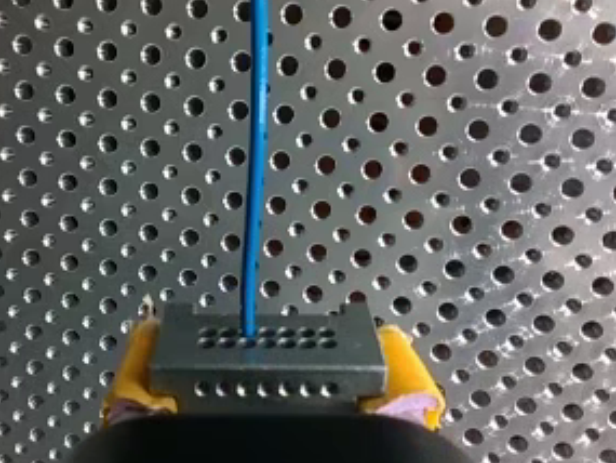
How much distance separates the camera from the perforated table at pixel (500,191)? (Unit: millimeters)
280 millimeters from the camera.
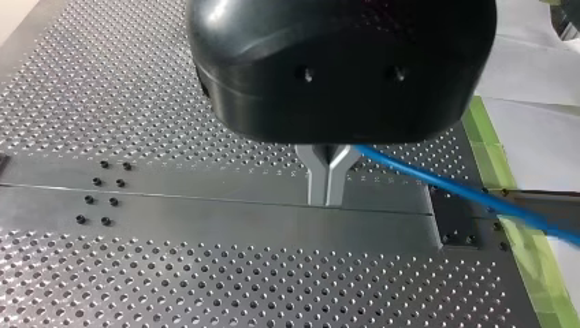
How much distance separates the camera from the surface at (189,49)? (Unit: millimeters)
754 millimeters from the camera.
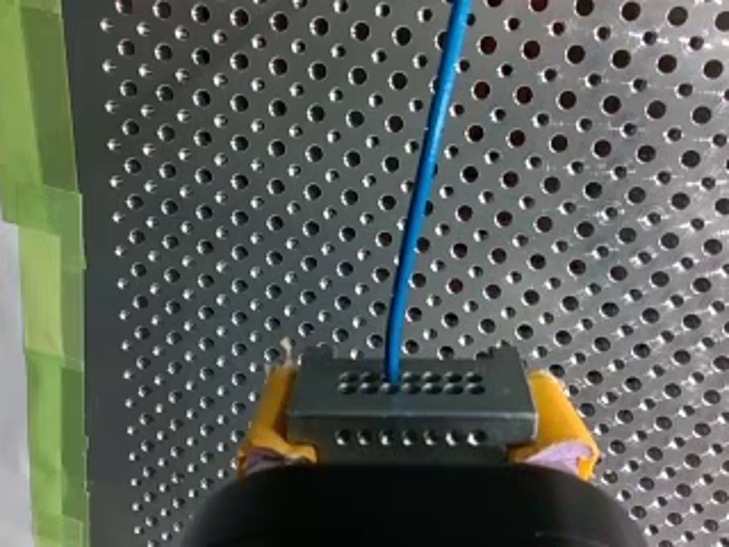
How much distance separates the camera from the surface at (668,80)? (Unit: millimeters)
305 millimeters from the camera.
